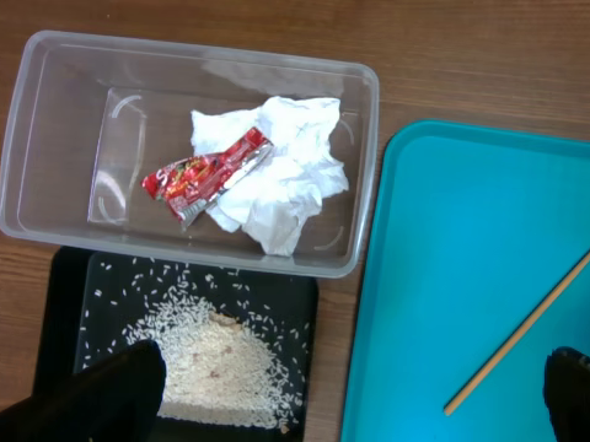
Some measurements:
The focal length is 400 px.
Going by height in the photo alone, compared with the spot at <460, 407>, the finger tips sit higher.
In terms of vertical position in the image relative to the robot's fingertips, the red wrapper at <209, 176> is further up.
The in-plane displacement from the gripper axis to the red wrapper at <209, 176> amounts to 149 mm left and 63 mm down.
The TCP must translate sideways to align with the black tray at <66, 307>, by 303 mm left.
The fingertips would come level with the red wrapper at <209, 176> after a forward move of 311 mm.
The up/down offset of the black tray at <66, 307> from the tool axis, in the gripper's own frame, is 190 mm down.
